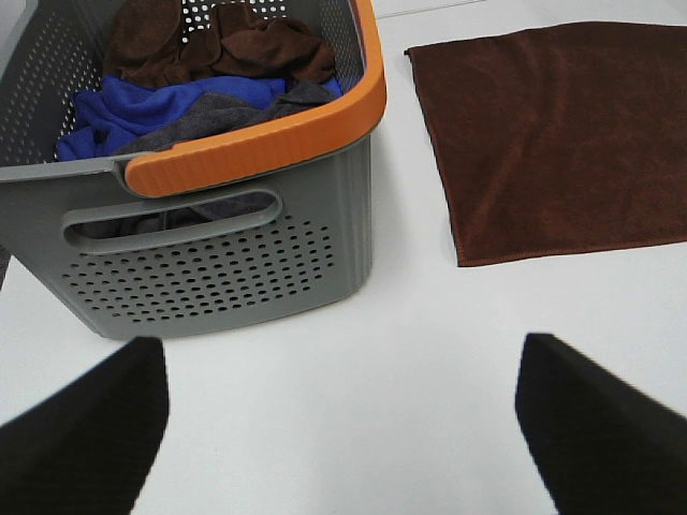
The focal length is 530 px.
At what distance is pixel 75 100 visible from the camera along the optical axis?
47.8cm

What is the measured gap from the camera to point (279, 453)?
0.353m

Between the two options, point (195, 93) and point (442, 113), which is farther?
point (442, 113)

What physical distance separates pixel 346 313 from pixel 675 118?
385 millimetres

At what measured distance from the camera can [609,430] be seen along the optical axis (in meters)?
0.086

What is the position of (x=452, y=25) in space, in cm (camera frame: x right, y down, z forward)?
(14.1, -26.5, 67.6)

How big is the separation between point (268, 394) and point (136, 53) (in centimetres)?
36.5

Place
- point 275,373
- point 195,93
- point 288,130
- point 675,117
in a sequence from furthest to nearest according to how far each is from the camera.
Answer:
point 675,117 → point 195,93 → point 275,373 → point 288,130

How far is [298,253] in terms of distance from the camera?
0.351 meters

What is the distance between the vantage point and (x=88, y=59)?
1.760 feet

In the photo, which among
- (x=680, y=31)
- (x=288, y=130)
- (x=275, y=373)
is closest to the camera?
(x=288, y=130)

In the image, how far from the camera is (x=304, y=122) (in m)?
0.263

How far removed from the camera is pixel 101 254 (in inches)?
12.12

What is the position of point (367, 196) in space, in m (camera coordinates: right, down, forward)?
(0.017, -0.025, 0.353)

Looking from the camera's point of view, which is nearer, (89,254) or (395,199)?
(89,254)

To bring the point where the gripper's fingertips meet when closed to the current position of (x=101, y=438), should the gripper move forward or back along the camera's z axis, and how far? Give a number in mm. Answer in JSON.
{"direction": "back", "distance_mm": 31}

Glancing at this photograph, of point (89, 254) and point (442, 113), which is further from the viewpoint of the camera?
point (442, 113)

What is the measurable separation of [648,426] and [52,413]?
0.301 feet

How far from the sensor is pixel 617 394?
0.090m

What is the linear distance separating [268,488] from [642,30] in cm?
63.6

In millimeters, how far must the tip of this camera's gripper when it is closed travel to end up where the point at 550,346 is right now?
45

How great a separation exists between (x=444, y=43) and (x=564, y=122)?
0.188 m

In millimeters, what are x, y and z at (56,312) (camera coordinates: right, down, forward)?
(-235, 65, 440)

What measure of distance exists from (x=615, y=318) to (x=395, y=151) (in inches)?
9.79

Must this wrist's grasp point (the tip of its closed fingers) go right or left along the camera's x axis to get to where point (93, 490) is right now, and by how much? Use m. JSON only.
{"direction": "left", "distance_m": 0.040}

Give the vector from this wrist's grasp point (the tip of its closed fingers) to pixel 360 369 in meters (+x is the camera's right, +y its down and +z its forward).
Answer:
(0.014, 0.067, 0.265)

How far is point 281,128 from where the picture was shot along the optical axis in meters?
0.262
